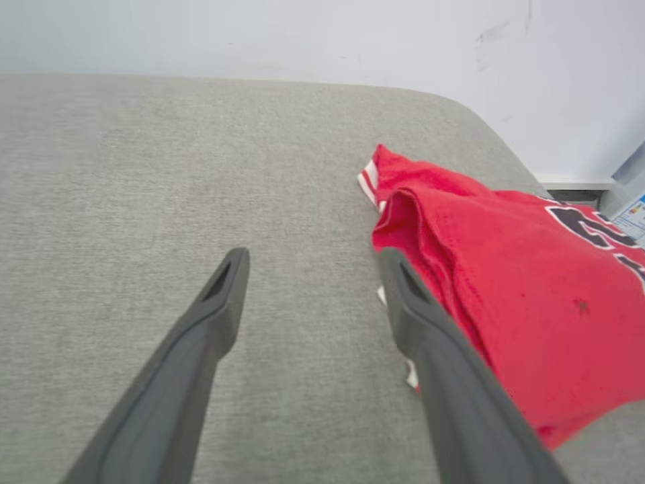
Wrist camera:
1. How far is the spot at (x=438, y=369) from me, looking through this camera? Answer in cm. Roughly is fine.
about 7 cm
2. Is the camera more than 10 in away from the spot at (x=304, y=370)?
no
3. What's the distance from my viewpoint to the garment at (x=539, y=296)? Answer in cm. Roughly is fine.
about 15 cm
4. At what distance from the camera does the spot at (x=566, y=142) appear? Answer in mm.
about 685 mm
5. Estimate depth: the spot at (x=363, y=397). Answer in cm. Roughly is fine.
about 15 cm
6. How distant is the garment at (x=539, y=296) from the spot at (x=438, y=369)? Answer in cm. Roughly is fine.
about 11 cm
